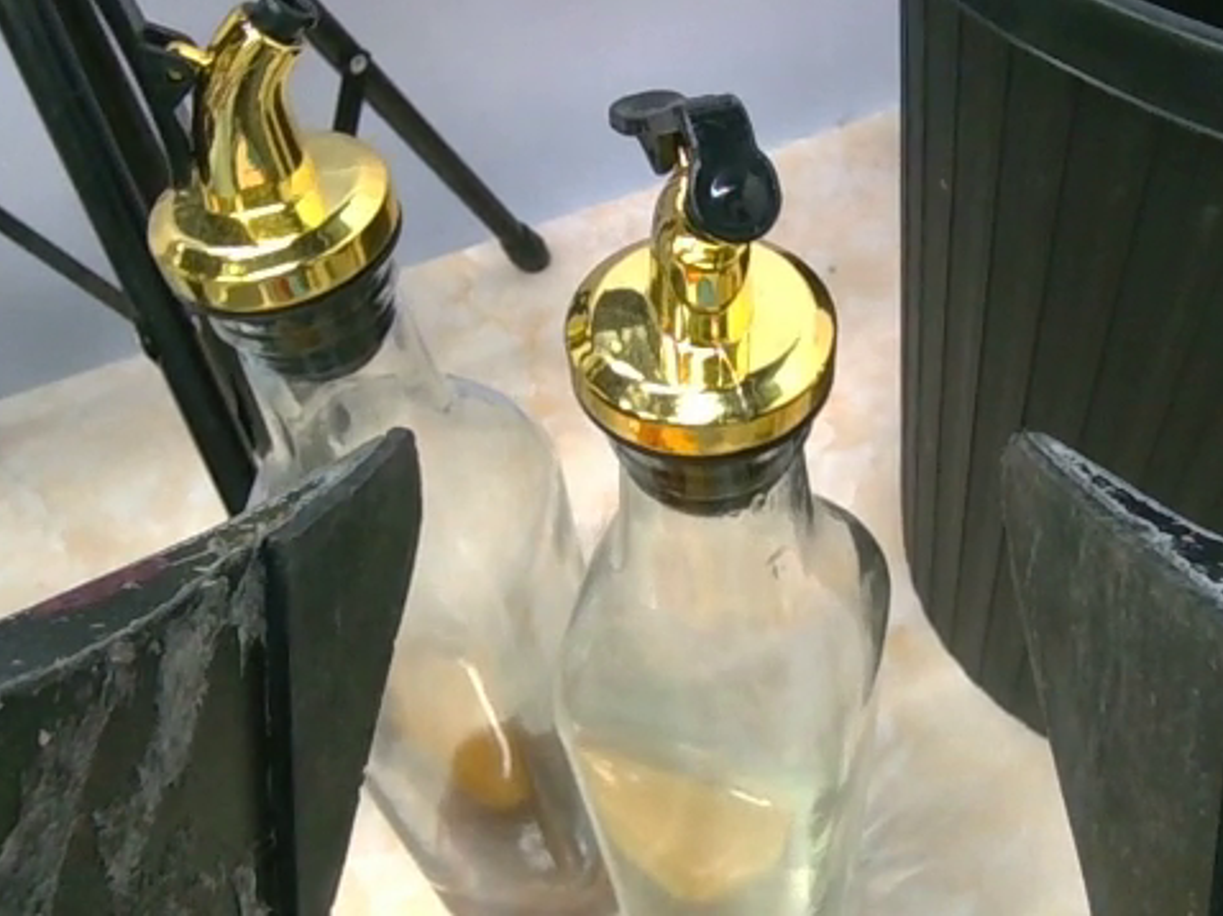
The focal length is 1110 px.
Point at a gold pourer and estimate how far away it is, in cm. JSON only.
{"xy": [697, 315], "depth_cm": 12.9}
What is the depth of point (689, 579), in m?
0.161
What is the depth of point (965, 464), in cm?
30.0
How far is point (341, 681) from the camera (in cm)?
11.8
